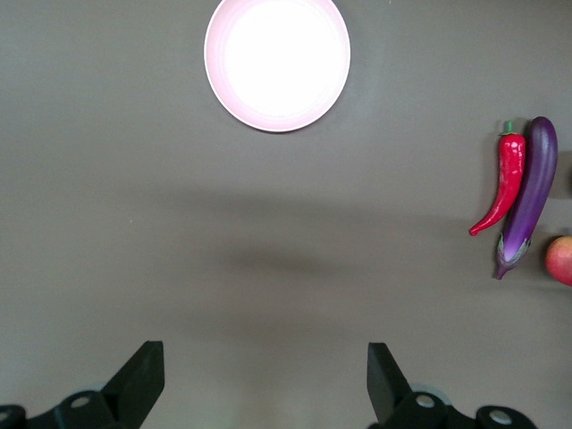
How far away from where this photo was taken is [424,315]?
582mm

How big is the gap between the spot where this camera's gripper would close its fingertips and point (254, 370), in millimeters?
494

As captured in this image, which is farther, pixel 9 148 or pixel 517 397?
pixel 517 397

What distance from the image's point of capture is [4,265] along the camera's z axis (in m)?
0.57

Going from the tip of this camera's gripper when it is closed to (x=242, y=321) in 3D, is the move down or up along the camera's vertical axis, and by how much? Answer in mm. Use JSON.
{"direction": "down", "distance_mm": 112}

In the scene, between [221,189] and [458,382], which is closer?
[221,189]

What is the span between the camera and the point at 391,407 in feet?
0.38

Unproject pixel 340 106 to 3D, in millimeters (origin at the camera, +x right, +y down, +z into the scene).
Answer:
(75, -163, 504)

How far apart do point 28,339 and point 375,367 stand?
694mm

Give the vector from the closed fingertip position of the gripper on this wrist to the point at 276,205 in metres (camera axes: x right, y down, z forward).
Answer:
(-0.009, -0.083, 0.375)

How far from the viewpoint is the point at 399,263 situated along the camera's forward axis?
0.56m

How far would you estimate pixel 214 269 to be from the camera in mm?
566

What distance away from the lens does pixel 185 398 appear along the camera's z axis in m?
0.63

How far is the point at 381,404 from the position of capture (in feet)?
0.42

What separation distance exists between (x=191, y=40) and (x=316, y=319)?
18.53 inches

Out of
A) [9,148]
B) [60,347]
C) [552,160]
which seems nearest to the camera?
[552,160]

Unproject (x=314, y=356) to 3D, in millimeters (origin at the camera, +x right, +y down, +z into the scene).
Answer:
(44, 240, 602)

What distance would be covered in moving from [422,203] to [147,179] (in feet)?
1.40

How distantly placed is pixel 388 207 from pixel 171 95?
1.201 feet

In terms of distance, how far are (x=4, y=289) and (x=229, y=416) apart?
0.45 metres

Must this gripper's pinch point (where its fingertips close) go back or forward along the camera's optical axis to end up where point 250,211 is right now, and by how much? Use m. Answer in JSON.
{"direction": "forward", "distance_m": 0.378}

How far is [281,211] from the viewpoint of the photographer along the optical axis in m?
0.54

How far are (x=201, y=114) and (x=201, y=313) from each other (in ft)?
1.06

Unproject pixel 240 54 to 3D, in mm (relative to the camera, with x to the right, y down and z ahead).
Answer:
(-66, -227, 478)

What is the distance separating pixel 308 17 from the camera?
0.47 metres

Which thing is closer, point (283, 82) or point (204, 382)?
point (283, 82)

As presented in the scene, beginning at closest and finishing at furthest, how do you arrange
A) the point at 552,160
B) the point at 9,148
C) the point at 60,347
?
1. the point at 552,160
2. the point at 9,148
3. the point at 60,347
